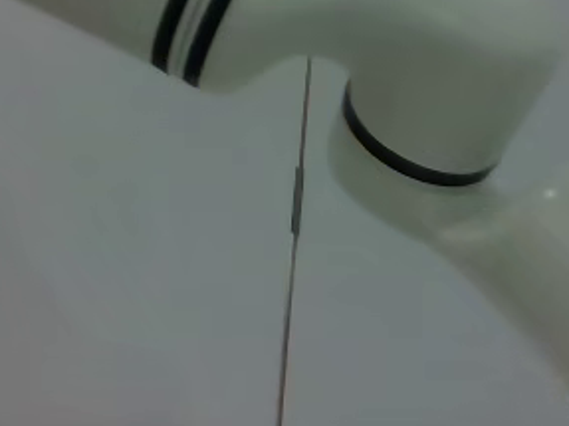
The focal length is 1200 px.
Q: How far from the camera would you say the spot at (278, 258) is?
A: 77.5 centimeters
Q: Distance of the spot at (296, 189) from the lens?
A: 76.8 centimeters
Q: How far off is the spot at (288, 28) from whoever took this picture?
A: 36.6 centimeters
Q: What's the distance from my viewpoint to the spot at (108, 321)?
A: 77.3 centimeters
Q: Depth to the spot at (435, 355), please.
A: 79.8 centimeters
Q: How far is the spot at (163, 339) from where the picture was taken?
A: 77.8 centimeters
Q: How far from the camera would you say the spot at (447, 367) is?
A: 80.0 centimeters
